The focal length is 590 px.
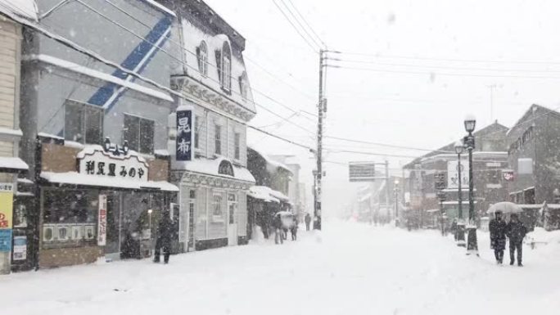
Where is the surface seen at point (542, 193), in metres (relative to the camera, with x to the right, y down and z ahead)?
(16.96, 2.33, 38.00)

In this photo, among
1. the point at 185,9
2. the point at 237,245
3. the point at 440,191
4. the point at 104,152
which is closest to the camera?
the point at 104,152

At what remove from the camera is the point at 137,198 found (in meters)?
21.4

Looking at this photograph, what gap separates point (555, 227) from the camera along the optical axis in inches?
1364

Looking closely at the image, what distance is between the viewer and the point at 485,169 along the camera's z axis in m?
66.2

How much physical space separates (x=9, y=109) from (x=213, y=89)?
1148 centimetres

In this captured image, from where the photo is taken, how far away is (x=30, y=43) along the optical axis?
1634 centimetres

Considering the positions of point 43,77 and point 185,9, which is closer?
point 43,77

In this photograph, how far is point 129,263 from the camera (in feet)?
61.3

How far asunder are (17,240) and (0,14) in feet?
19.0

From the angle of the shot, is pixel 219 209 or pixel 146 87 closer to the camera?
pixel 146 87

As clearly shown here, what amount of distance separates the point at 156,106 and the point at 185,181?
11.6 ft

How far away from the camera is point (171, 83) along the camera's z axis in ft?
76.7

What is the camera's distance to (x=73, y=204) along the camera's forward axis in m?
17.9

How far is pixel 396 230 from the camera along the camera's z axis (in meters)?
61.4

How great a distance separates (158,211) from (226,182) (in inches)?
264

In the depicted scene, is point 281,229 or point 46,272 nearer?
point 46,272

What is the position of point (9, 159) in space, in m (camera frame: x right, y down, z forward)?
(-6.75, 0.06, 14.67)

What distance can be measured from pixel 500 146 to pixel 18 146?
62.0 meters

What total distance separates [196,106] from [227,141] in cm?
437

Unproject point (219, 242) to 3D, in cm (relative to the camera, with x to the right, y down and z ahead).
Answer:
(-287, 406, 2805)

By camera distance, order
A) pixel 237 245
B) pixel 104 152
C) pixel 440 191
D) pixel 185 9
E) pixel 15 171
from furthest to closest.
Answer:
pixel 440 191 → pixel 237 245 → pixel 185 9 → pixel 104 152 → pixel 15 171

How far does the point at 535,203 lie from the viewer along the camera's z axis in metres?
38.6
